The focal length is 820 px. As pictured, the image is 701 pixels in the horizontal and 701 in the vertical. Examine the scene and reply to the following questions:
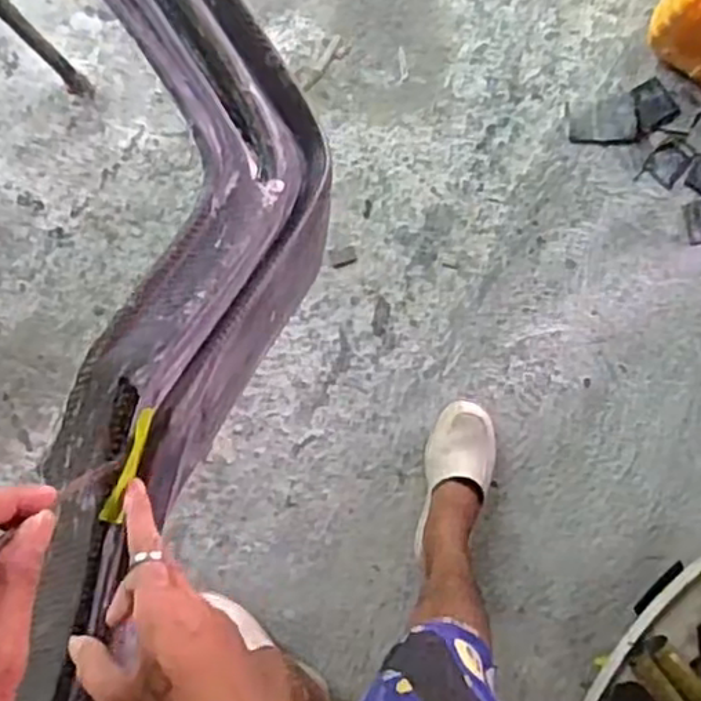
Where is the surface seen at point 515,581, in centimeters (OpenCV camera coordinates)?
(26.3, 36.4, 130.1)

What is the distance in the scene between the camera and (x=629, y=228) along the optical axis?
1.361m

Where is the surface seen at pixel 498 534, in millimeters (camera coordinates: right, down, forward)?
(238, 292, 1306)

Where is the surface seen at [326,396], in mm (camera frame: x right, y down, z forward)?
(-35, 72, 1301)

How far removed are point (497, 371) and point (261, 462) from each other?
400 millimetres

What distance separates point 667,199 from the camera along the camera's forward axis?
1375 mm

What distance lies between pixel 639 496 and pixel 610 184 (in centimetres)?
51.8

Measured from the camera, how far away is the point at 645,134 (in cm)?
137.5

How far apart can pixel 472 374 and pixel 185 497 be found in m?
0.486

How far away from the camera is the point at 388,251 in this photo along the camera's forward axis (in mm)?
1325

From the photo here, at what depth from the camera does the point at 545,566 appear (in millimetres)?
1308

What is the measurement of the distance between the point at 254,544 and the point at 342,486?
0.528 ft

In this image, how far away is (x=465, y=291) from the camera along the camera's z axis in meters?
1.317

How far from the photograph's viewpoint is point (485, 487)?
1266 millimetres

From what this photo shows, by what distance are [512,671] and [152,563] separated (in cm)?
95.7

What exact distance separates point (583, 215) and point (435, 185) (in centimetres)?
25.3

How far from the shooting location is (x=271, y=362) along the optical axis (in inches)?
51.31

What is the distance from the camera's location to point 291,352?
130.4cm
